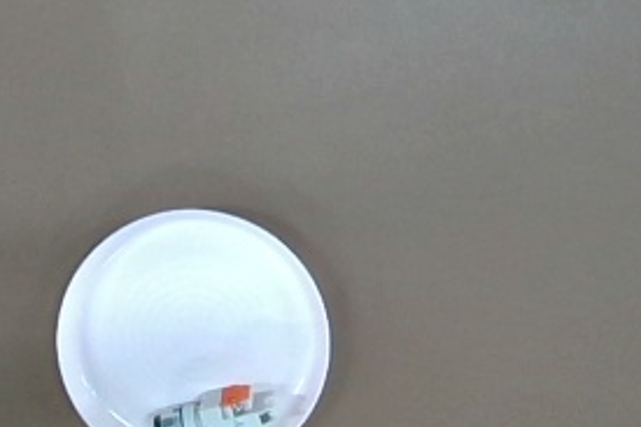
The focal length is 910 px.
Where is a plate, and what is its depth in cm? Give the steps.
Pixel: (189, 302)
Opposite edges: (57, 343), (329, 343)
Apparent span = 329 − 57 = 272 px
Real span ≈ 18.4 cm
Depth = focal length × real span / apparent span = 910 × 18.4 / 272 = 61.6 cm
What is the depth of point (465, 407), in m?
0.623
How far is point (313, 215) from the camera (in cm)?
60.9
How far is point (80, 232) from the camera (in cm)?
61.6
